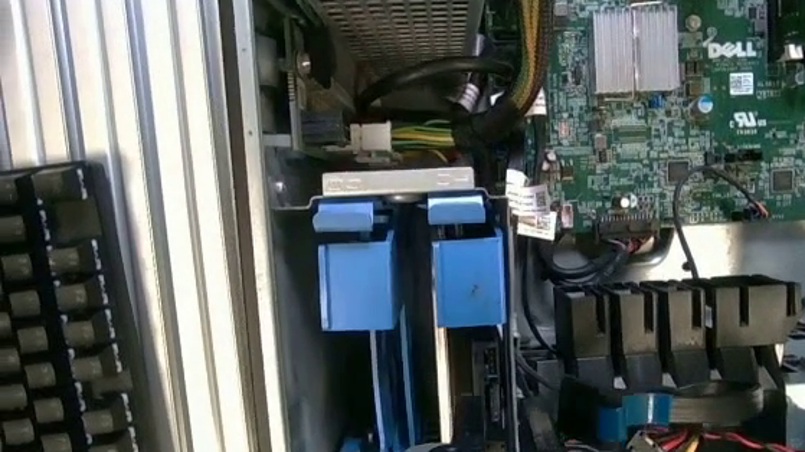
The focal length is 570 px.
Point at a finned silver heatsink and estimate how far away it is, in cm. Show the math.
Position in the image: (635, 39)
Opposite edges: (592, 51), (678, 47)
Apparent span = √((678 − 592)² + (51 − 47)²) = 86 px
Physical span ≈ 4.5 cm
Depth = focal length × physical span ÷ apparent span = 570 × 4.5 ÷ 86 = 29.8 cm
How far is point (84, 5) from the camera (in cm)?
31.2
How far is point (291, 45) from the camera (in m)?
0.17
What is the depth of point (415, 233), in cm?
19.3
